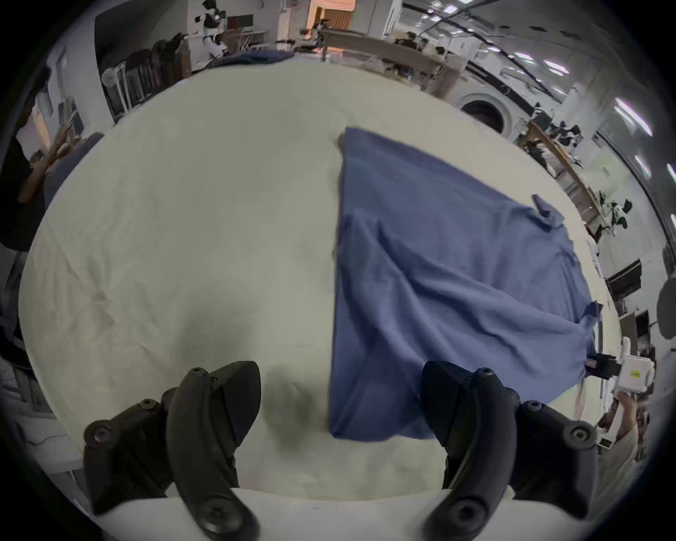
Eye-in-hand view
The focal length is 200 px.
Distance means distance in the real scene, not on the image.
How far is it from pixel column 341, row 152 over to pixel column 478, row 151?
about 374 mm
How far into the scene is pixel column 211, row 137, counting from the camera?
about 185 mm
From where the camera stands, is pixel column 341, row 152 or pixel column 394, row 126 closer?
pixel column 341, row 152
Find the distance between pixel column 295, row 198 and the camera.
about 167 mm
From the camera's viewpoint, is pixel column 321, row 187 closer in than pixel column 478, row 151?
yes
Distance of pixel column 219, row 170 relative to pixel column 394, row 126?
about 278 mm
how far between pixel column 321, row 187 and pixel column 211, row 137
about 174 mm
